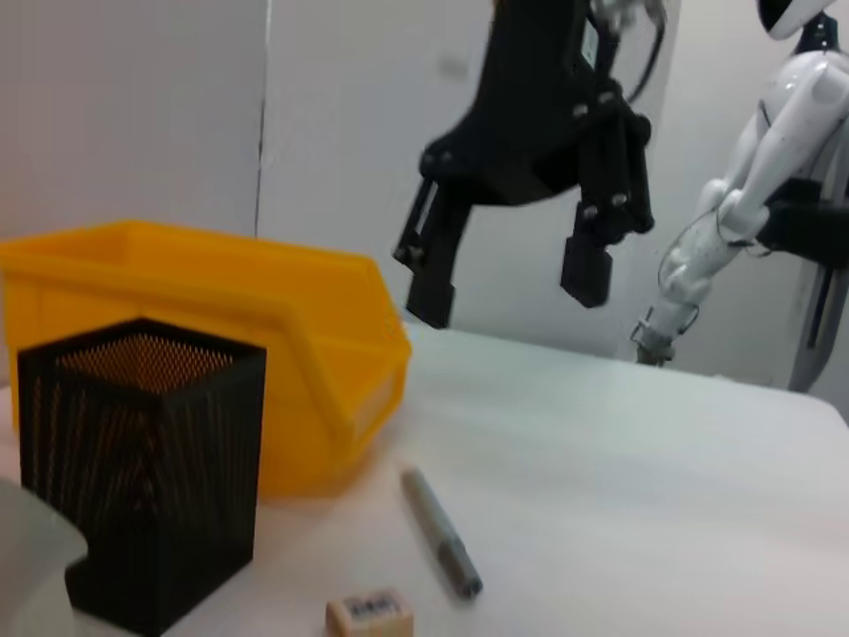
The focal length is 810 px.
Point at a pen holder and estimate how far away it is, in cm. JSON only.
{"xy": [142, 410], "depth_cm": 30.3}
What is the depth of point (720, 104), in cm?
221.8
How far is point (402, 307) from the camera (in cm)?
85.9
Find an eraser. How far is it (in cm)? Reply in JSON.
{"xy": [381, 613], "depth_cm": 34.0}
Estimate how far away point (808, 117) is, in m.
1.698
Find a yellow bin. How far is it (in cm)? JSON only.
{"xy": [316, 305], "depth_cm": 54.1}
